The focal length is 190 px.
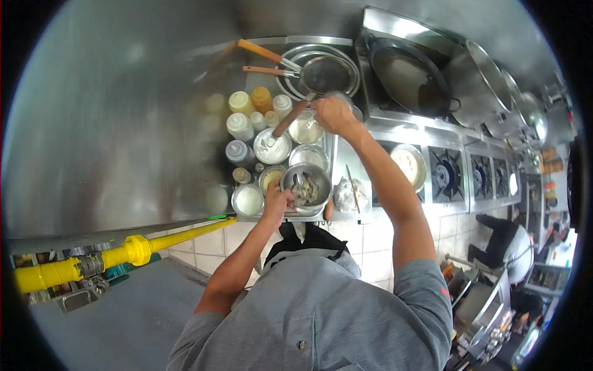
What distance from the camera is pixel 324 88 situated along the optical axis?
0.71m

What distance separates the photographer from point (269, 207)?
486 millimetres

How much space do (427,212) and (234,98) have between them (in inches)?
69.87

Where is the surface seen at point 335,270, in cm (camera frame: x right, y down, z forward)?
(10.8, 21.5, 43.5)

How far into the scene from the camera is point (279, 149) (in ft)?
2.30

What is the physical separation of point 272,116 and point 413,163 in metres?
0.64

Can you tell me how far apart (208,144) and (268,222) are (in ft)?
1.09

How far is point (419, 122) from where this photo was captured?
2.533 feet

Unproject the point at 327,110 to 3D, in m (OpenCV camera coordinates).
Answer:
(0.080, -0.168, 0.405)

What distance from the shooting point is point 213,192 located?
65.0cm

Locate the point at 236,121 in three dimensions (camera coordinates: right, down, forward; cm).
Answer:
(-17.7, -19.6, 55.7)

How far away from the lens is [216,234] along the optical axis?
1.46m

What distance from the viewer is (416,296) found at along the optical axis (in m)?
0.19

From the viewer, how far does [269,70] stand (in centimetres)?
65.3

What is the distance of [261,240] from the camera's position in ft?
1.53

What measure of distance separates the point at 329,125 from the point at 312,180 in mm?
237
